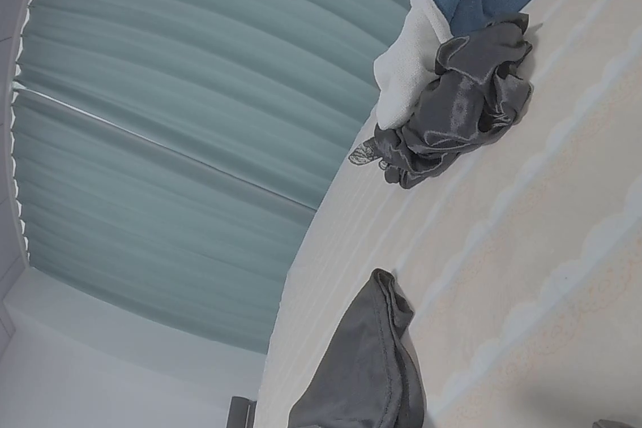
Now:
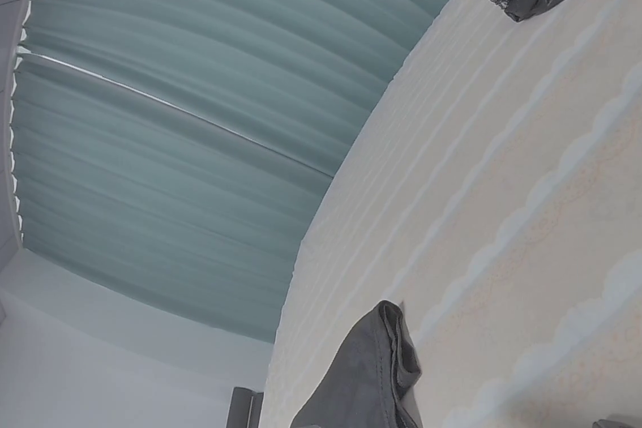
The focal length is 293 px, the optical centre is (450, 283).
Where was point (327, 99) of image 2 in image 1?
[306, 138]
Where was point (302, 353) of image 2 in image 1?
[277, 398]
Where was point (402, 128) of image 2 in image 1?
[341, 226]
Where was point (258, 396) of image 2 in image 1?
[254, 404]
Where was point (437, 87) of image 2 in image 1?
[360, 203]
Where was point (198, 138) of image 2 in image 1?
[190, 175]
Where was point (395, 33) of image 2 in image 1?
[367, 74]
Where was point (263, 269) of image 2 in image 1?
[255, 289]
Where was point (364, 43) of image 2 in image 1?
[338, 85]
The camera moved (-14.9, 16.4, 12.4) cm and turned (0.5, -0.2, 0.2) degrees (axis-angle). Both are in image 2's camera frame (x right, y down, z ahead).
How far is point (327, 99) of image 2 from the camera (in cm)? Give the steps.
In image 1: (306, 138)
Lens distortion: too large to triangulate
Depth by eye ≈ 126.2 cm
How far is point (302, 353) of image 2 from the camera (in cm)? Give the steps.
In image 1: (277, 398)
Lens distortion: too large to triangulate
Depth by eye ≈ 53.2 cm
